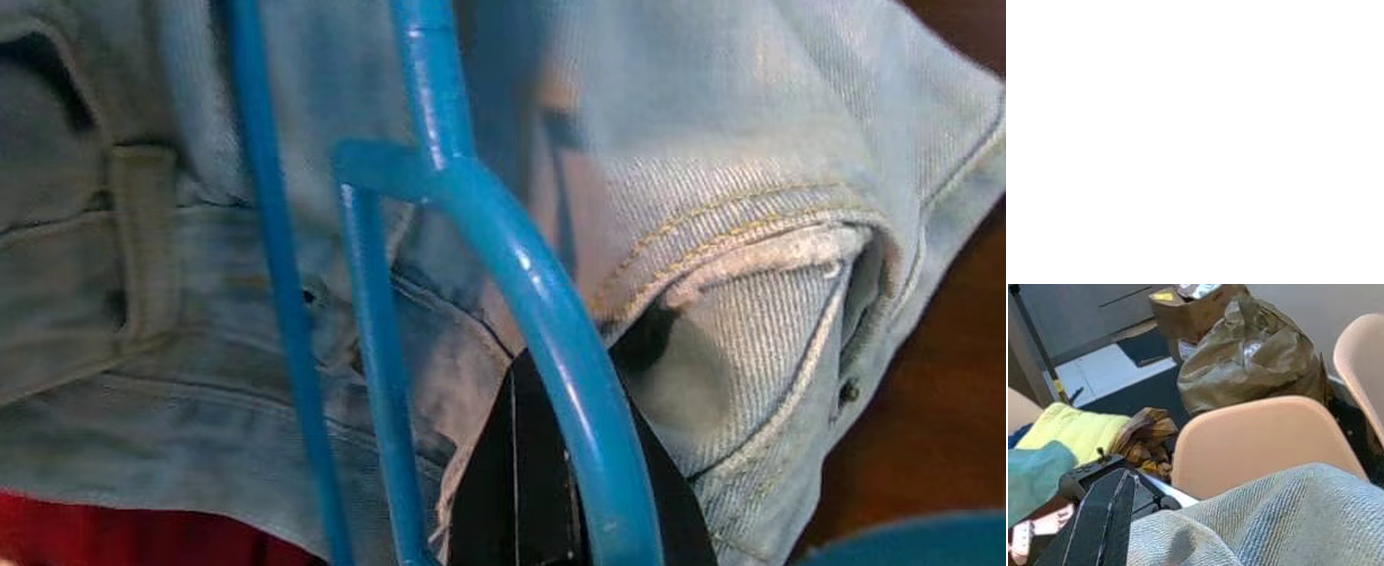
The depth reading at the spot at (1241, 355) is 1.584 metres.
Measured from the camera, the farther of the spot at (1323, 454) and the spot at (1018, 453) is the spot at (1018, 453).
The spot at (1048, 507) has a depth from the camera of 0.619 metres.
